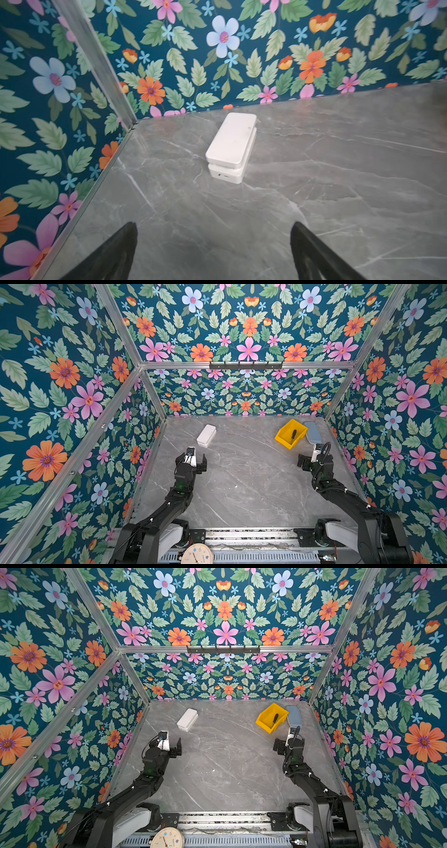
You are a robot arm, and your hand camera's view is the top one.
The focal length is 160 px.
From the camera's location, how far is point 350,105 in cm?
41.4

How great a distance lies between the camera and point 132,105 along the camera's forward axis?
0.54 m

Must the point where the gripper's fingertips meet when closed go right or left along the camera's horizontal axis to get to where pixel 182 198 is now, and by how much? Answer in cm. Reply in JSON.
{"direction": "left", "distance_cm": 5.9}

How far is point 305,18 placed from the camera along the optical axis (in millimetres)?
391

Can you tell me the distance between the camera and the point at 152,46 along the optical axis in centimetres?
43.2

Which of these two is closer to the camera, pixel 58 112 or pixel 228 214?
pixel 228 214

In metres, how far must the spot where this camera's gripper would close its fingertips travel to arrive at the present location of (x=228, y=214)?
0.17

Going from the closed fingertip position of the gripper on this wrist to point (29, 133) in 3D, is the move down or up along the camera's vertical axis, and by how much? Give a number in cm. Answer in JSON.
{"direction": "up", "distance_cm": 6.7}

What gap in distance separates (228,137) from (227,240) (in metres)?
0.16

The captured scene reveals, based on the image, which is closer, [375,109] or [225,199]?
[225,199]

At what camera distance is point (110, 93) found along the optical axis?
49.1 cm

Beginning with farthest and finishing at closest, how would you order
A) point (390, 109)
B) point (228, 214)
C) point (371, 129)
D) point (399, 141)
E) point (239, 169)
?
point (390, 109) > point (371, 129) > point (399, 141) > point (239, 169) > point (228, 214)

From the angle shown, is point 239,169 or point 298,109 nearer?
point 239,169

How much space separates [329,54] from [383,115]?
19.8cm

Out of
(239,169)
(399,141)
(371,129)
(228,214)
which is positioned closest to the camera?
(228,214)

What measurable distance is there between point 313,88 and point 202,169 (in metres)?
0.43

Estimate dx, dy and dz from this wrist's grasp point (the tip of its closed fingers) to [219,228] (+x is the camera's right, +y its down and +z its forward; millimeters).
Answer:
(7, 72, 144)

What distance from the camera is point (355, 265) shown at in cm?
18.5

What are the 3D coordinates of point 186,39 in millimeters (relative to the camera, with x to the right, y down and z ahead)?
(-77, -259, 423)

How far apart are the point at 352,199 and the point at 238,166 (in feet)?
0.59

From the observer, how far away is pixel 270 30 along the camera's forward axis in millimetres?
409

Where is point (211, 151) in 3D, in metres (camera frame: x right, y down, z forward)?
(-0.005, 0.017, 0.284)

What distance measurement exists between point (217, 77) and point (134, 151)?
1.009 feet

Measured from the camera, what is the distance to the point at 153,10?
1.266ft

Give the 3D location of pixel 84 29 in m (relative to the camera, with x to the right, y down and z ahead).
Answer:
(-0.333, -0.268, 0.398)

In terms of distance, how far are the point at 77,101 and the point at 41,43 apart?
11.9 centimetres

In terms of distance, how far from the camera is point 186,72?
472 millimetres
